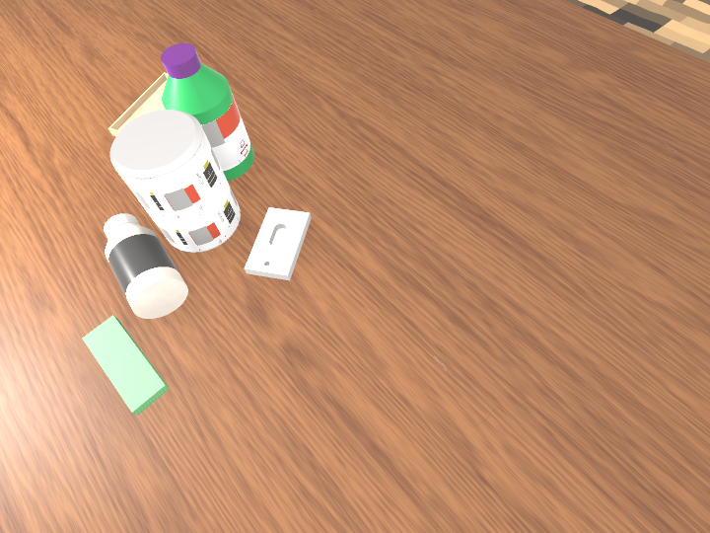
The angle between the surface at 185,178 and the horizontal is 90°.
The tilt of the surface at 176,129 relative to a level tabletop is 0°.
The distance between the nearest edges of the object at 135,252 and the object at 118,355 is 18 mm.
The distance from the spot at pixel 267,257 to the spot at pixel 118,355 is 145 mm.
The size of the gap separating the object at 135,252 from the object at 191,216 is 5 mm.
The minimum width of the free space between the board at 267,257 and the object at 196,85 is 62 mm.
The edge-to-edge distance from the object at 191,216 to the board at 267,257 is 25 mm.
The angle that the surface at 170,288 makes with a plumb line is 0°.
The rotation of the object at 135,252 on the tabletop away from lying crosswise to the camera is 55°.
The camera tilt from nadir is 32°.
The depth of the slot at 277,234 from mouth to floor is 8 mm.
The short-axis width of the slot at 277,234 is 12 mm.
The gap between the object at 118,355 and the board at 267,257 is 108 mm.
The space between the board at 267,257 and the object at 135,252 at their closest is 50 mm.
